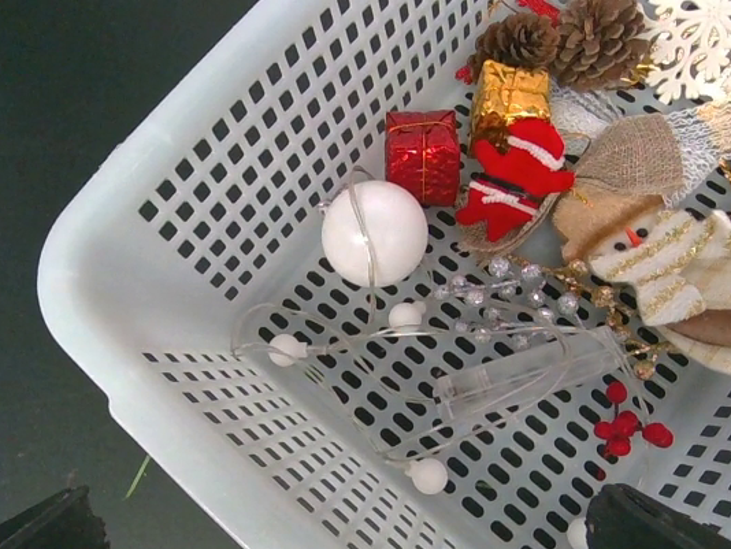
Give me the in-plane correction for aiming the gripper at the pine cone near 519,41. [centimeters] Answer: right 8.4 cm, up 8.4 cm
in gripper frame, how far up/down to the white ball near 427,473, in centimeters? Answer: down 8.7 cm
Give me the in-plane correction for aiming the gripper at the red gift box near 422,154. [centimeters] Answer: right 3.5 cm, up 3.7 cm
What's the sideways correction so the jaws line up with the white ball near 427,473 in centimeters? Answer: right 3.8 cm
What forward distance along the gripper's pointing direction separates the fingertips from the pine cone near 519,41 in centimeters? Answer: approximately 21.7 cm
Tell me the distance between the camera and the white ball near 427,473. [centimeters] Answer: approximately 23.3 cm
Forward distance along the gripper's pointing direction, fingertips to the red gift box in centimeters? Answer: approximately 18.0 cm
